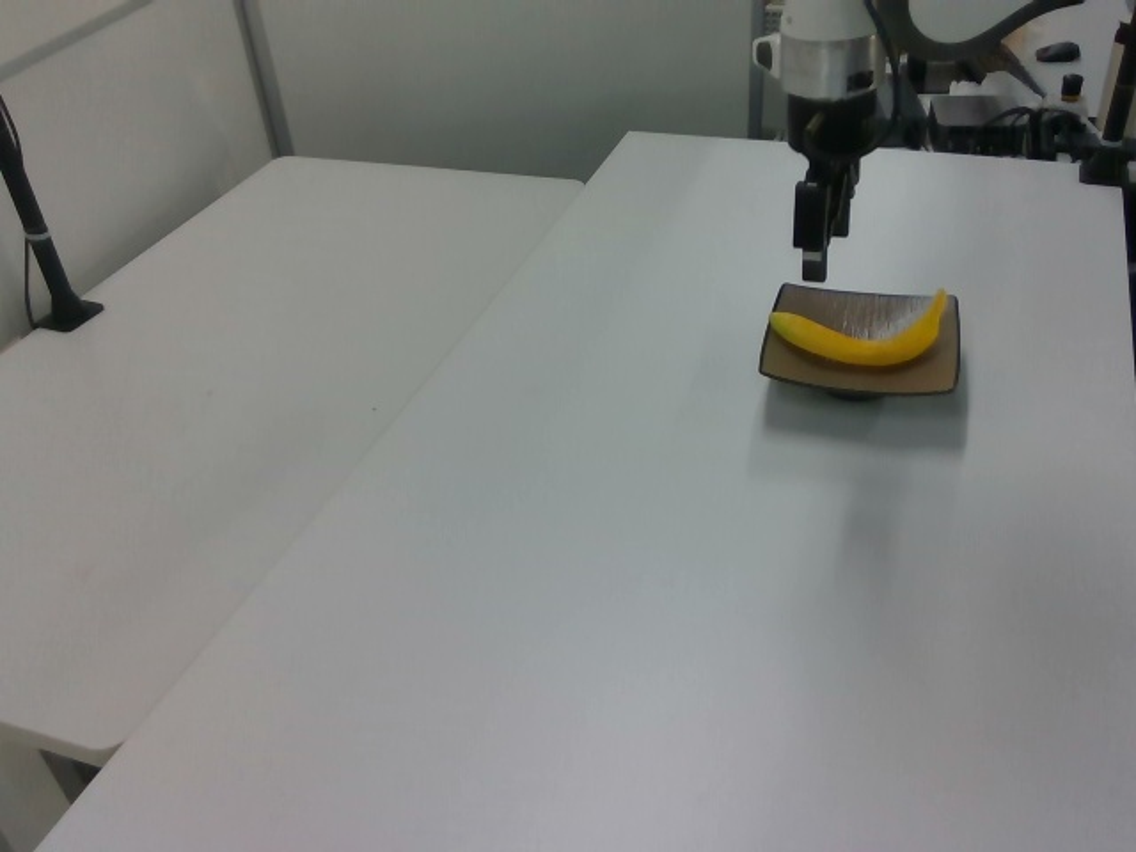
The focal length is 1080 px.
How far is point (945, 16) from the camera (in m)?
0.762
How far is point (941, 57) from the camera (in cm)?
79.7
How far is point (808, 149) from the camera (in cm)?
94.5
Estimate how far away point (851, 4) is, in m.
0.861
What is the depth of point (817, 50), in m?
0.883
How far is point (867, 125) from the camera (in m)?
0.934
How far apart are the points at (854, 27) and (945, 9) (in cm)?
11.9
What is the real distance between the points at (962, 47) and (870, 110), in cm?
15.4
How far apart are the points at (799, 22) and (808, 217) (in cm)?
16.1
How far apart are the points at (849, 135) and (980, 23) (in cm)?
17.7
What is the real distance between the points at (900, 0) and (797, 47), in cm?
13.0
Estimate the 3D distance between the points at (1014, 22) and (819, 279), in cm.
28.6
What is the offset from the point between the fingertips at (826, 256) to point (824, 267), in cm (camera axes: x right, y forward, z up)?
-1.3, -4.8, -1.7
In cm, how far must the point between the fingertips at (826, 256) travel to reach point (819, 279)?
5.5
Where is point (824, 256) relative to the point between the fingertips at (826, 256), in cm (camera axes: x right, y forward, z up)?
-1.5, -5.5, -0.9
